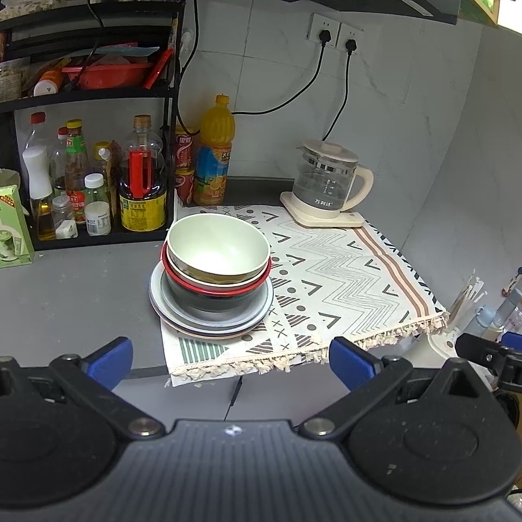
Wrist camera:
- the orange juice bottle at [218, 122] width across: 7.7 cm
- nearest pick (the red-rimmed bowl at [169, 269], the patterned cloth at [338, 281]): the red-rimmed bowl
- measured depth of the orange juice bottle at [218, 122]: 63.4 cm
